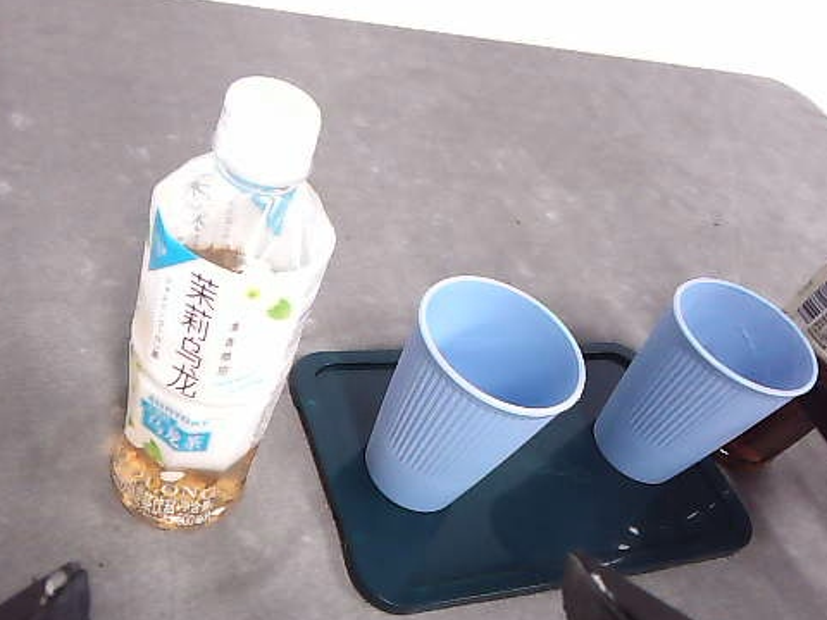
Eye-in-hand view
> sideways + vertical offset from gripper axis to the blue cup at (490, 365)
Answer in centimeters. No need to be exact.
Move the gripper 8 cm to the right and 6 cm down.
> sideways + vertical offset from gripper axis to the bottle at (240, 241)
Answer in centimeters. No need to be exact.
The in-plane displacement from the gripper axis to the bottle at (240, 241) amounts to 3 cm to the left and 3 cm up.
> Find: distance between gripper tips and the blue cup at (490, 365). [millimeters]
The gap is 296 mm.
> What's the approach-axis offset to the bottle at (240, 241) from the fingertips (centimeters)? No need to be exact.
I'd say 14 cm.
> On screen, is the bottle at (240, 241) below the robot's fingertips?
No.
